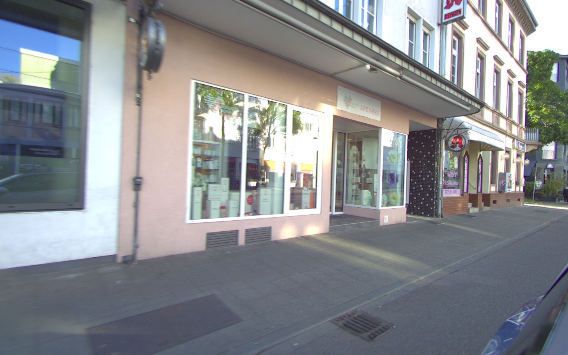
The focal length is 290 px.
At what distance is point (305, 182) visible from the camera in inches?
266

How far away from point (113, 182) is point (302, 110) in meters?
3.85

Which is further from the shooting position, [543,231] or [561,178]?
[561,178]

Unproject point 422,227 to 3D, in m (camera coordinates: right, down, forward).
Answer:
(4.01, 1.46, 8.28)

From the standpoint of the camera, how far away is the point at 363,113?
763cm

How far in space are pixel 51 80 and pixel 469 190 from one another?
47.6 ft

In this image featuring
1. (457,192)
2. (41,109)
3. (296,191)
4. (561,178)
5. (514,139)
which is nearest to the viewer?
(41,109)

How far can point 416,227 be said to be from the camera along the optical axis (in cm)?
831

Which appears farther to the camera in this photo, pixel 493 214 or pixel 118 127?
pixel 493 214

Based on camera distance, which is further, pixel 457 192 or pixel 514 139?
pixel 514 139

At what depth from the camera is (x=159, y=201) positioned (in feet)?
14.5

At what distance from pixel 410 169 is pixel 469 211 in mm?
3707

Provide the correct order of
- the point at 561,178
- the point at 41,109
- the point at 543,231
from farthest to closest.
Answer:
the point at 561,178
the point at 543,231
the point at 41,109

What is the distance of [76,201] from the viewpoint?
374 cm

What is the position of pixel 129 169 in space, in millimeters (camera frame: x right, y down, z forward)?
(-2120, -56, 4139)

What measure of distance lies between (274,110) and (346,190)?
4275 mm

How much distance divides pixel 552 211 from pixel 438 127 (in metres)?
10.8

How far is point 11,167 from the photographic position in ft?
11.2

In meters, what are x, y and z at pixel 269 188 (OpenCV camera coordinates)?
(-0.21, 0.28, 5.89)

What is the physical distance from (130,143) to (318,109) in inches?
156

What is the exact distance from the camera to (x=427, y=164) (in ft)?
35.9

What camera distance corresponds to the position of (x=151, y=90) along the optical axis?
14.2 feet

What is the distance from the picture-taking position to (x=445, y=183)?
11219 mm
